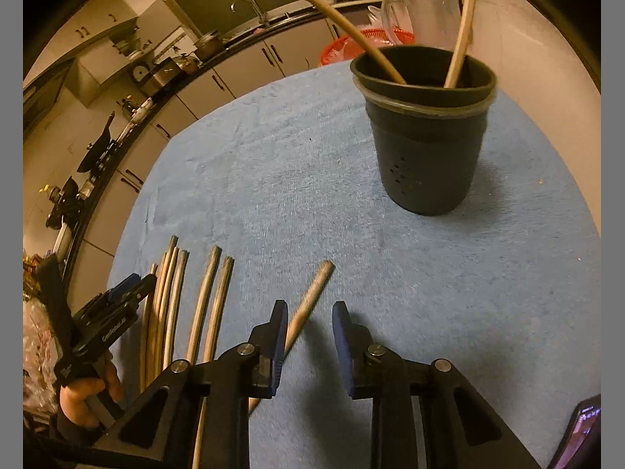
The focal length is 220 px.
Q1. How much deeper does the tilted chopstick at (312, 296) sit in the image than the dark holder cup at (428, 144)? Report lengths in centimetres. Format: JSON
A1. {"estimate_cm": 5.8}

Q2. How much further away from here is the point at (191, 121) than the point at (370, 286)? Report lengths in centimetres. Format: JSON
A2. {"estimate_cm": 108.3}

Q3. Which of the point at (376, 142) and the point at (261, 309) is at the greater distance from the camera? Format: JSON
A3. {"estimate": "point at (261, 309)"}

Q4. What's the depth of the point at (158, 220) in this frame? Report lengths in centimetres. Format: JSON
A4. {"estimate_cm": 28.0}

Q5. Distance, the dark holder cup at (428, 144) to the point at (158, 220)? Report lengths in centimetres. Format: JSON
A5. {"estimate_cm": 34.5}

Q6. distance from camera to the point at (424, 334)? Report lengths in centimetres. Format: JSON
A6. {"estimate_cm": 11.2}

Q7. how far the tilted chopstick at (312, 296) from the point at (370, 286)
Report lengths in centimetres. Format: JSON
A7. {"estimate_cm": 3.9}

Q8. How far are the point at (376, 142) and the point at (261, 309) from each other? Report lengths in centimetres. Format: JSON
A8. {"estimate_cm": 14.1}

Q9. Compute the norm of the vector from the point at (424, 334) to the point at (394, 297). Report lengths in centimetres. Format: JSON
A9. {"estimate_cm": 3.1}

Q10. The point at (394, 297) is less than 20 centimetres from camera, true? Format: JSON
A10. {"estimate": true}

